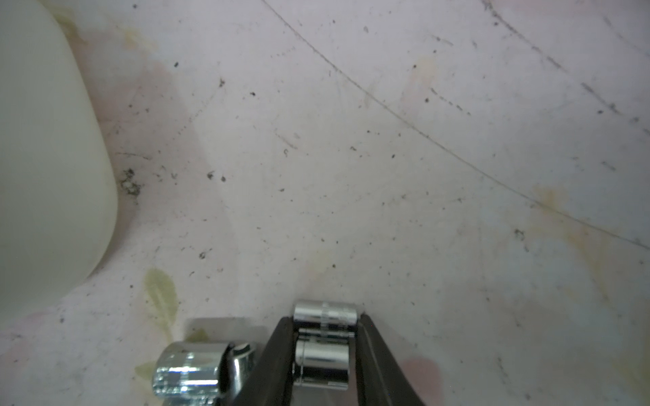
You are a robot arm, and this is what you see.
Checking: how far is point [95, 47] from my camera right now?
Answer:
11.5 cm.
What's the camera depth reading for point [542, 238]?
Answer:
10.1 cm.
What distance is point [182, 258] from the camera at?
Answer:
10.4 cm.
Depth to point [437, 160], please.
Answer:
10.5 cm.
